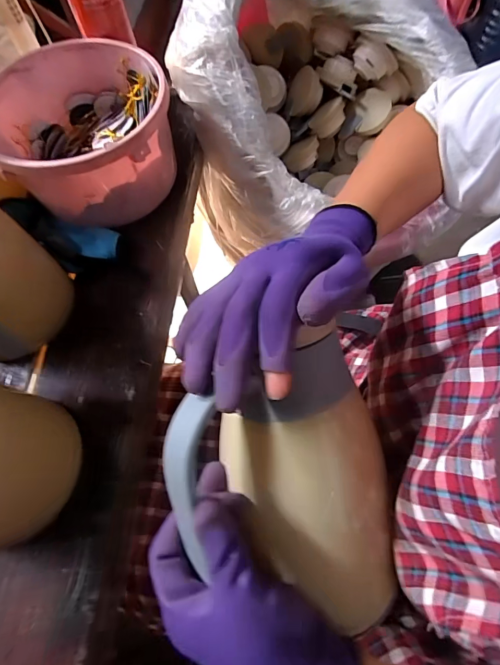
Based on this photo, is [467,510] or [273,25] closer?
[467,510]

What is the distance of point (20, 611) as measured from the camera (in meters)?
0.357

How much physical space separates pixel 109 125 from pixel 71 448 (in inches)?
15.91

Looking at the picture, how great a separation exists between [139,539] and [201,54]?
66.8cm

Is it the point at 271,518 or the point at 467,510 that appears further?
the point at 271,518

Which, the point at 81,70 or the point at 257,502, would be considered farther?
the point at 81,70

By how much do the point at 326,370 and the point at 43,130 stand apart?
538 mm

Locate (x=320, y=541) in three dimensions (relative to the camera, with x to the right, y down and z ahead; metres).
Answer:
(0.049, 0.144, 0.277)

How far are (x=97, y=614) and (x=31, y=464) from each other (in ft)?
0.475

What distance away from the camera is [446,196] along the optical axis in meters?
0.361

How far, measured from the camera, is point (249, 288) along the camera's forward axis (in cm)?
23.5

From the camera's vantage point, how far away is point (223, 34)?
52.1 cm

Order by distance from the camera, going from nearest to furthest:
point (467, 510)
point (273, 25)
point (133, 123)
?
point (467, 510)
point (133, 123)
point (273, 25)

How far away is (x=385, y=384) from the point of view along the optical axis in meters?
0.307

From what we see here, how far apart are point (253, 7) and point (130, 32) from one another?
1.078 feet

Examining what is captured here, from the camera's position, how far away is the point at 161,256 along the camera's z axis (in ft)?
1.618

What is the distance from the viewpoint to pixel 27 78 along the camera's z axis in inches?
19.11

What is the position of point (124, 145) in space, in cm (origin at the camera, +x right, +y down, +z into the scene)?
(-13.4, -20.1, 39.6)

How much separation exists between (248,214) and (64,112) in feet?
1.016

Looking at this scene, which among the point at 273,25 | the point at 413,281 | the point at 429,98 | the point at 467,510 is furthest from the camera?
the point at 273,25

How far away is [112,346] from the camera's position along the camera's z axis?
0.450 meters

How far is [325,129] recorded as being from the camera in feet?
2.227

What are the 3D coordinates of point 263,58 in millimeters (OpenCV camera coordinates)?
(26, -518, 678)
